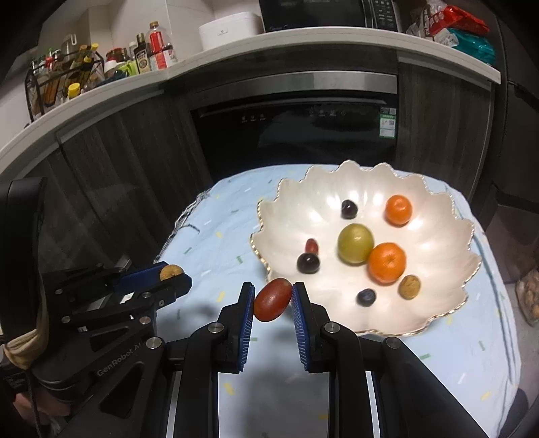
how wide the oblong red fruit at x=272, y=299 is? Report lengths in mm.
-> 18 millimetres
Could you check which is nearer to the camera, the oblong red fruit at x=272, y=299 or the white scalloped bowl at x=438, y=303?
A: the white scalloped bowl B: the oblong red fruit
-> B: the oblong red fruit
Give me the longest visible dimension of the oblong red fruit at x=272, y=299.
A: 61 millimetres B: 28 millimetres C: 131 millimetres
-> B: 28 millimetres
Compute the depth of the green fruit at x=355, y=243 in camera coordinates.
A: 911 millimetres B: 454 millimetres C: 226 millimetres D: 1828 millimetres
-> C: 226 millimetres
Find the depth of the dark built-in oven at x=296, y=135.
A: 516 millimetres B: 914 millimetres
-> A: 516 millimetres
